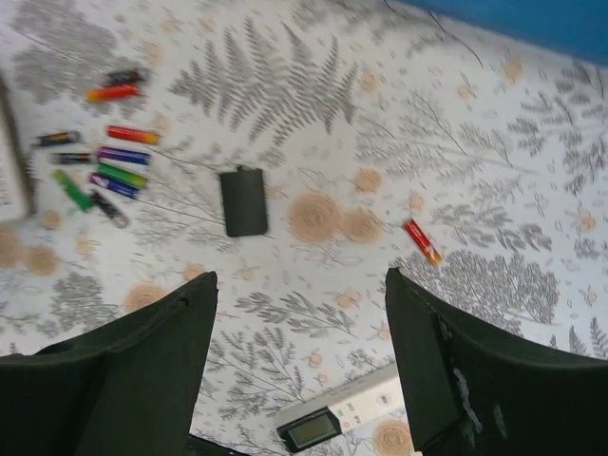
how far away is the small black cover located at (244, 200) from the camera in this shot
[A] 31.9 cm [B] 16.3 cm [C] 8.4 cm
[A] 31.9 cm
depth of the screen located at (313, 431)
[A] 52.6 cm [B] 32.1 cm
[B] 32.1 cm
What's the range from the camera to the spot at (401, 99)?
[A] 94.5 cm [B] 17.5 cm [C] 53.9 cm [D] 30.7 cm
[D] 30.7 cm
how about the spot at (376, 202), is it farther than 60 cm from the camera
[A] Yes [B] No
[B] No
